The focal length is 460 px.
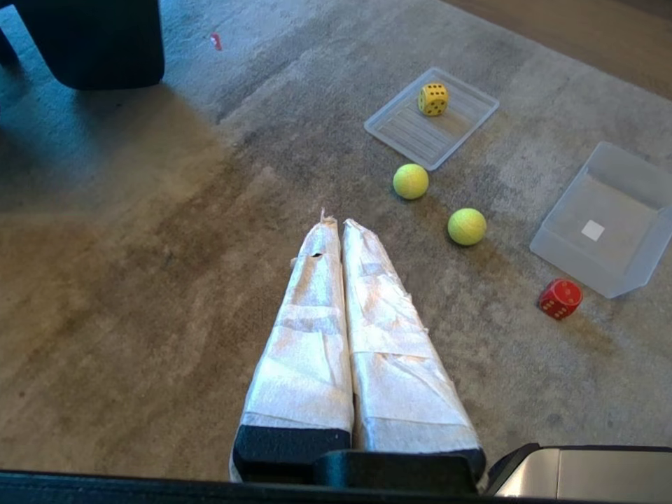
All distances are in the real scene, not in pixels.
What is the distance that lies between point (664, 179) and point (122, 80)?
1.118 meters

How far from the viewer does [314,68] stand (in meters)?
1.084

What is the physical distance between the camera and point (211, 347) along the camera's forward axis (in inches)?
28.36

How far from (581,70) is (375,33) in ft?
1.648

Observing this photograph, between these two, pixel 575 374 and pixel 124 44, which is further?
pixel 124 44

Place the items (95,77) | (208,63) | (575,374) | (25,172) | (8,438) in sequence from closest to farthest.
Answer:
(8,438), (575,374), (25,172), (95,77), (208,63)

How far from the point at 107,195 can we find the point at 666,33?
1.433m

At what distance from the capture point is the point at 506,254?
859mm

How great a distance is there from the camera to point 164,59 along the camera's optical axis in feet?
3.488

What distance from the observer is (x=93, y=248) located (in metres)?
0.792

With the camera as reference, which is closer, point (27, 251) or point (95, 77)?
point (27, 251)

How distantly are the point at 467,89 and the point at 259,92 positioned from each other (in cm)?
47.9

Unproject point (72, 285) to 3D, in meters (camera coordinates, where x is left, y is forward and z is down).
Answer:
(0.462, 0.752, 0.058)

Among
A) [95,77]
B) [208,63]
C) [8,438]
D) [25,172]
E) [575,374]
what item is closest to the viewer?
[8,438]

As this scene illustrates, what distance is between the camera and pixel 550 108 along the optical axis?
1068mm

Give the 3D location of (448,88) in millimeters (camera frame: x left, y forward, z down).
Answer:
(-254, 1069, -375)

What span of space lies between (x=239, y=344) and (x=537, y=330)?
49.7 centimetres

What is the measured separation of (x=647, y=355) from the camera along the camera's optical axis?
784mm

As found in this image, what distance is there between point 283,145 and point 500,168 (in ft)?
1.473

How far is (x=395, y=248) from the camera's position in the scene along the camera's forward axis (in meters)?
0.842

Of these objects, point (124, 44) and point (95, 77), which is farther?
point (95, 77)

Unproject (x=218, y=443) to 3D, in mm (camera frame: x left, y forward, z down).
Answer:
(175, 649, 282)

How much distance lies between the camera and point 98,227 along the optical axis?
2.666 feet
